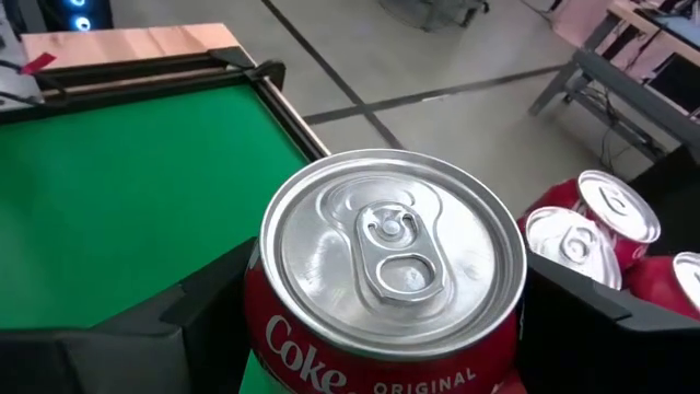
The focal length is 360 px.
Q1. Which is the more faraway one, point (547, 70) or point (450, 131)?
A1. Between point (547, 70) and point (450, 131), the object deeper in the scene is point (547, 70).

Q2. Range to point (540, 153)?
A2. The estimated depth of point (540, 153) from the camera is 2.4 meters.

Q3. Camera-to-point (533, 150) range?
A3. Along the camera's viewing axis, point (533, 150) is 2.4 meters out.

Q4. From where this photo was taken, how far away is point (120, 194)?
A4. The distance from the camera to point (120, 194) is 0.4 meters.

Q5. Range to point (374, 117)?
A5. The depth of point (374, 117) is 2.1 meters.

